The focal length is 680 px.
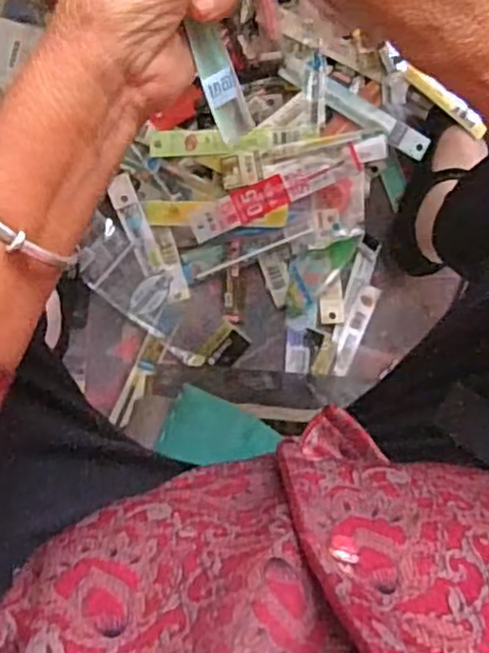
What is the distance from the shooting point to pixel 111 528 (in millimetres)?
281

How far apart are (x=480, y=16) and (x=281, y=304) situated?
0.55m

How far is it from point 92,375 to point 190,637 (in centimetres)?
54.2

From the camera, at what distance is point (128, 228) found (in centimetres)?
71.0

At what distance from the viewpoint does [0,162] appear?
232 millimetres

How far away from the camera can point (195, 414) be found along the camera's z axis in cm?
51.5

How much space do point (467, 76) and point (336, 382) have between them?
561 millimetres

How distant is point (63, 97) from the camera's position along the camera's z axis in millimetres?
227

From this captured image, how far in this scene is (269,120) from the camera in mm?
687

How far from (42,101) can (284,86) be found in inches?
19.75

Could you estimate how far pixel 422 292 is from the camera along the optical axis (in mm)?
791

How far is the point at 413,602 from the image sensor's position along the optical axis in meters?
0.24

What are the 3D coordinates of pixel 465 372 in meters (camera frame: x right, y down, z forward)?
(0.123, 0.021, 0.396)

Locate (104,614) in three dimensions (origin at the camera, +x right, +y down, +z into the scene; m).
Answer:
(-0.045, 0.088, 0.241)

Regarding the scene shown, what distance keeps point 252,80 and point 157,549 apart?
21.05 inches

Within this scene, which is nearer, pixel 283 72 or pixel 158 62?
pixel 158 62

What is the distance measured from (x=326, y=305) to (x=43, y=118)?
1.839ft

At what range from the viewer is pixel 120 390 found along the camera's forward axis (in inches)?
29.61

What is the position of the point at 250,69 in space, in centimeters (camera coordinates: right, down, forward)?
(0.7, -27.1, 67.3)
